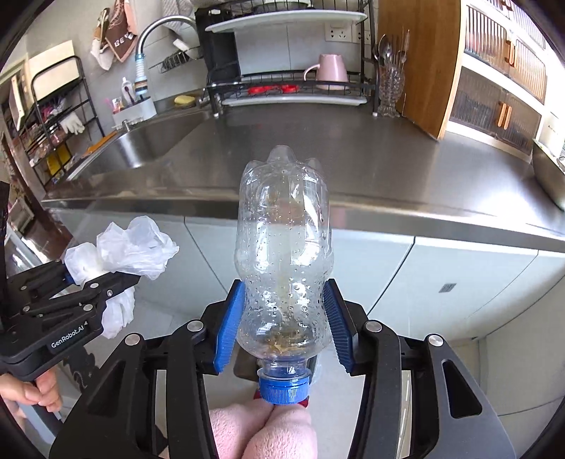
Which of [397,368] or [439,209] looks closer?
[397,368]

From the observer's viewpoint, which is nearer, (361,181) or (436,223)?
(436,223)

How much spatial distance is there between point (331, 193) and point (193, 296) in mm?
599

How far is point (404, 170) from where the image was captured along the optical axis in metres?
0.267

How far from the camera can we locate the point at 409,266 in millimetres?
315

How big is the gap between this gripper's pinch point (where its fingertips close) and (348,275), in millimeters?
269

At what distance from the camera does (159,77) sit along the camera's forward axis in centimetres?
61.2

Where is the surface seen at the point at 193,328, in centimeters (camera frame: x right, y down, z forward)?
(-3.4, 3.7, 7.3)

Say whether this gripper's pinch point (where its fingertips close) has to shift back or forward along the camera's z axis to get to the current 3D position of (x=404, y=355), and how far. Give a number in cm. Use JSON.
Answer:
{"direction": "back", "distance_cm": 6.9}

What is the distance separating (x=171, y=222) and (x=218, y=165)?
0.136 m

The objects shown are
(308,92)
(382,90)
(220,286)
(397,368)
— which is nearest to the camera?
(397,368)

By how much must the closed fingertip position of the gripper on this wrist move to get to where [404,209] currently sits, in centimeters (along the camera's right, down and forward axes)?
(13.7, -6.2, 8.8)

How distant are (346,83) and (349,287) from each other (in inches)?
16.88

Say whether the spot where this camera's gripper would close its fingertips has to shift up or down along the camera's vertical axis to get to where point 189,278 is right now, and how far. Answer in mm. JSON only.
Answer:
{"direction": "down", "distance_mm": 87}

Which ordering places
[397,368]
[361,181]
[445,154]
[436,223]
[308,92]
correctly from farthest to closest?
1. [308,92]
2. [445,154]
3. [361,181]
4. [436,223]
5. [397,368]

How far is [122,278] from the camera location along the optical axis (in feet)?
0.445

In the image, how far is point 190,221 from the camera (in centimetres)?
33.5

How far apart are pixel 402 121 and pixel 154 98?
93.7 centimetres

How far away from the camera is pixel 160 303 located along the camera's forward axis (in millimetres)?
947

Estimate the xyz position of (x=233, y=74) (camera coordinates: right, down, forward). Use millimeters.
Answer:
(-154, -498, 543)

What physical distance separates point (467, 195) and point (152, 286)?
96.9cm

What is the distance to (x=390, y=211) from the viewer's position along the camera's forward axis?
0.218 m

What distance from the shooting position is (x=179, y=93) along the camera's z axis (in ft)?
2.209

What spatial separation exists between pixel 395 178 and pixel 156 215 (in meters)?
0.386

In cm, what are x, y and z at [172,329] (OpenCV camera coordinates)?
(-54.3, 48.6, 90.4)

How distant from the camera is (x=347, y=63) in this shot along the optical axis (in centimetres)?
51.1

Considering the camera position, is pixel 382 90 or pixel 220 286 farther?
pixel 220 286
